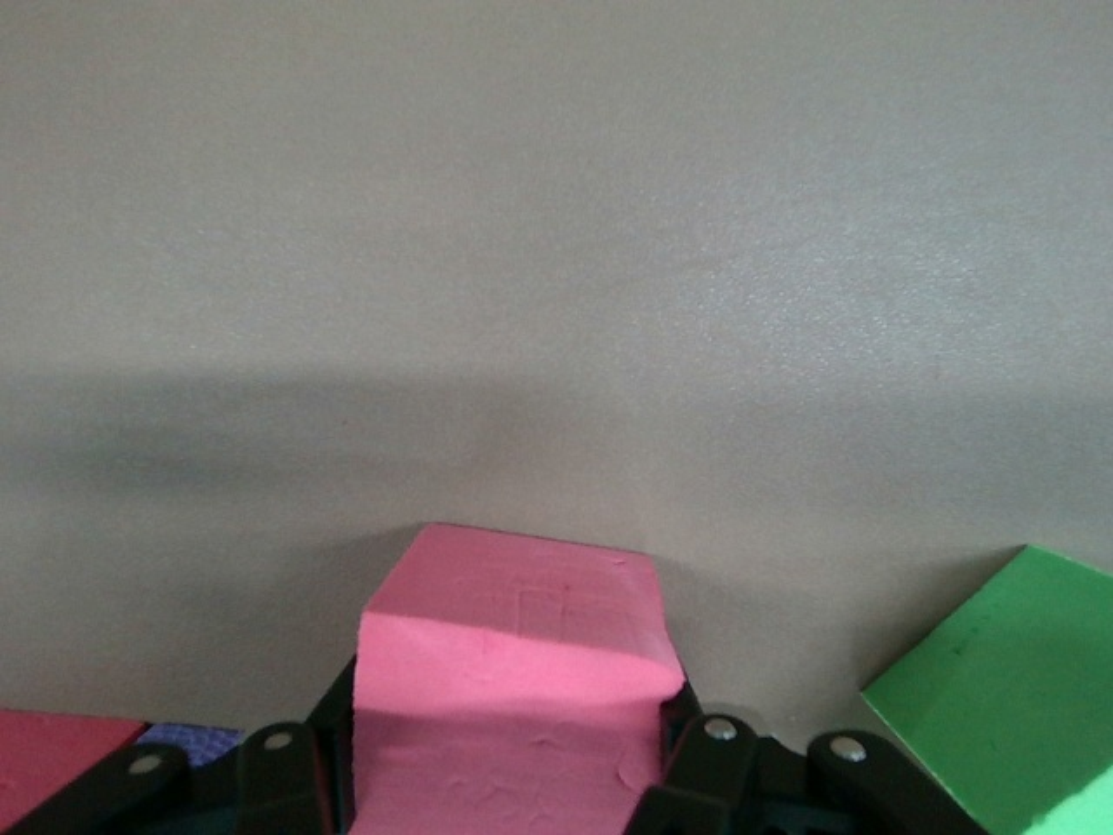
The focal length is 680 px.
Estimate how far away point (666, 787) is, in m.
0.092
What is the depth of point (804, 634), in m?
0.181
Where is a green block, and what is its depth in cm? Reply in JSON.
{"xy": [999, 700], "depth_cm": 14.8}
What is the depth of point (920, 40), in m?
0.168
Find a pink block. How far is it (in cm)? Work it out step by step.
Pixel: (519, 668)
Endpoints: (357, 680), (682, 680)
Span in the image = 682 - 357 = 325 px
Physical span: about 6.0 cm
Distance from the camera = focal length * physical span / span in the image = 680 * 6.0 / 325 = 12.6 cm
